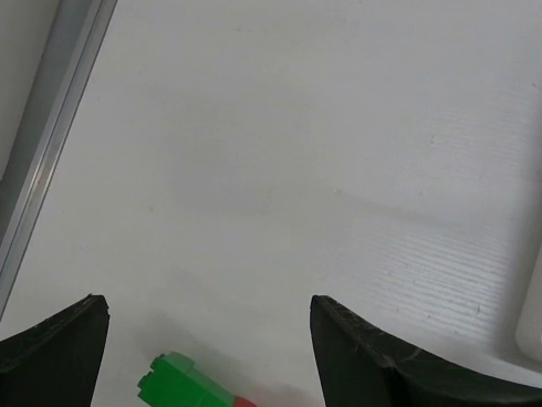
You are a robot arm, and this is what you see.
<question>Suppose a toy car drives from the metal rail at pixel (31, 174) straight to the photo's right side. Does it have to cross the middle of the photo?
A: no B: yes</question>
<answer>B</answer>
<question>Someone sharing the camera's viewpoint is told to glance toward the joined green lego at pixel (188, 397). With 12 o'clock straight ahead, should they glance nearer 9 o'clock or 3 o'clock?
A: 9 o'clock B: 3 o'clock</question>
<answer>A</answer>
<question>If a person has spotted the joined green lego at pixel (188, 397), is looking leftward in the picture the right advice for finding the metal rail at pixel (31, 174)?
A: no B: yes</question>
<answer>B</answer>
<question>If the items were listed from top to bottom as they appear in the image, would the metal rail at pixel (31, 174) come after the joined green lego at pixel (188, 397)?
A: yes B: no</question>
<answer>B</answer>
